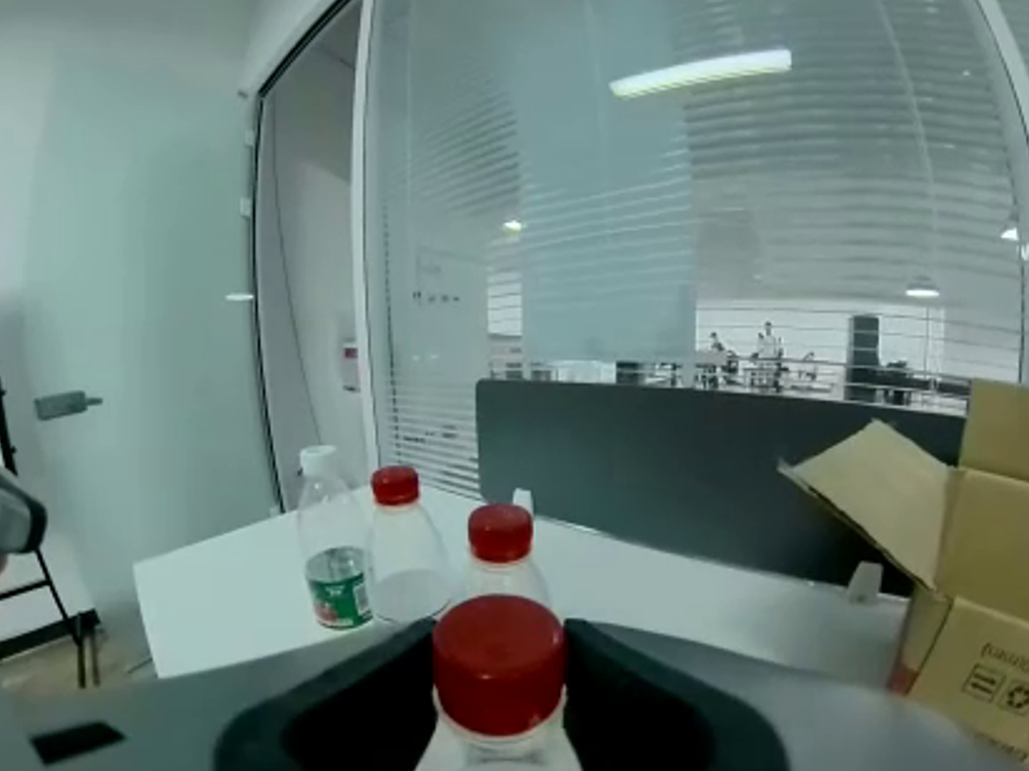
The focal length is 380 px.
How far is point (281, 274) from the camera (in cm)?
173.2
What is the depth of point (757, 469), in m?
0.435
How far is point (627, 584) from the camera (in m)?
0.468
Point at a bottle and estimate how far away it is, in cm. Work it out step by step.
Location: (406, 561)
Opposite edges: (369, 544), (441, 544)
Size in pixels = 441 - 369 = 72 px
True size ≈ 5.0 cm
Depth = focal length · true size / size in pixels = 380 · 5.0 / 72 = 26.4 cm
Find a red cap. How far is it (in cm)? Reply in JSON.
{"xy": [496, 647], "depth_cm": 9.4}
